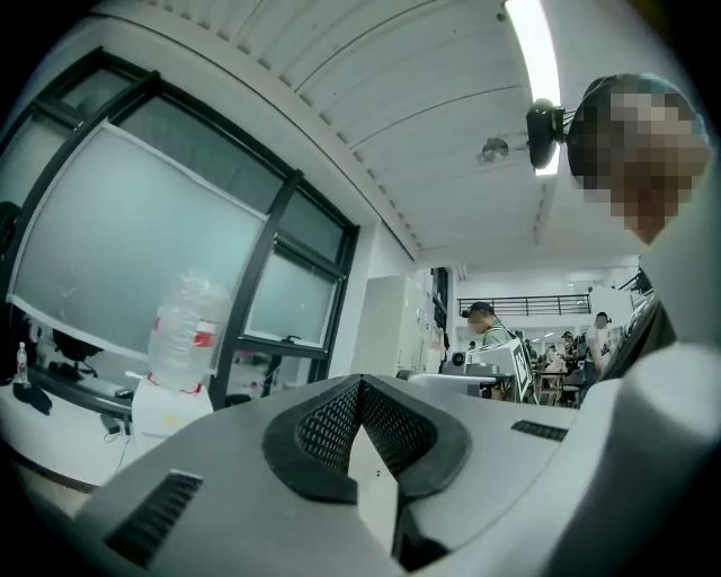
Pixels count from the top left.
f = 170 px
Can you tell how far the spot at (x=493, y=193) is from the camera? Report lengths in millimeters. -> I'd say 1414 mm.
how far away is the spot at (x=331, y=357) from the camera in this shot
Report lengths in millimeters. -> Roughly 1569 mm from the viewpoint.
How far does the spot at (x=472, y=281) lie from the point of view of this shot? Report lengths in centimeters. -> The depth is 599.1 cm.
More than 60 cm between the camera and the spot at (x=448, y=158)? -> yep
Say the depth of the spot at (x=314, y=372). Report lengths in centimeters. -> 160.0 cm from the camera.
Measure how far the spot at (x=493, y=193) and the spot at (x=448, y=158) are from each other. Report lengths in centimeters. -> Close to 67.4 cm.
